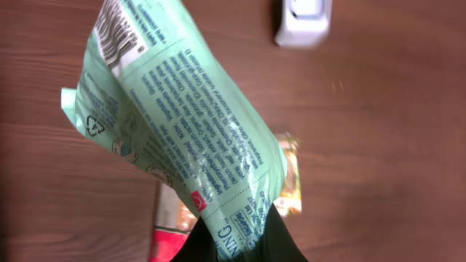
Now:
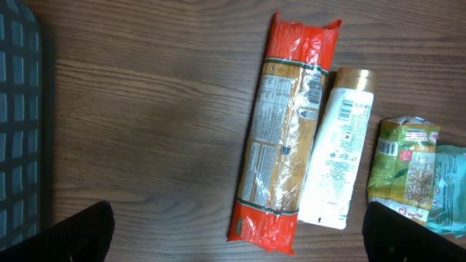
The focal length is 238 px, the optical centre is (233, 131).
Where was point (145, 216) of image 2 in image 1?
[71, 254]
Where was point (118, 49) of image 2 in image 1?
[50, 113]
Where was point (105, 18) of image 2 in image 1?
[39, 89]
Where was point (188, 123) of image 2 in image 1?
[112, 168]
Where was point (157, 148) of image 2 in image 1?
[84, 191]
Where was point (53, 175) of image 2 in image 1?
out of view
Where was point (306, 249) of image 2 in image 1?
out of view
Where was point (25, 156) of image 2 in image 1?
out of view
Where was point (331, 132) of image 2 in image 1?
hidden
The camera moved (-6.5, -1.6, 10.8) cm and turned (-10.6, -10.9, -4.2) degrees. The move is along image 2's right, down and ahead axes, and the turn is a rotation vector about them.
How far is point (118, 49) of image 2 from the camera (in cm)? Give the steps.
In image 1: (50, 113)
Lens distortion: small
Without the rotation = (50, 113) rotated by (10.6, 10.9, 4.2) degrees = (112, 61)
Shift in y = 61 - 49 = 12 px
Pixels from centre = 61 - 131 = -70 px
Depth = (focal length * move down - pixels from centre * move ahead) / shift = (238 * (-1.6) - (-70) * 10.8) / 12 = (-380.8 - (-756)) / 12 = 375.2 / 12 = 31.3 cm
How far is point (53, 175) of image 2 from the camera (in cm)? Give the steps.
In image 1: out of view, so can't triangulate
Depth ≈ 31.2 cm
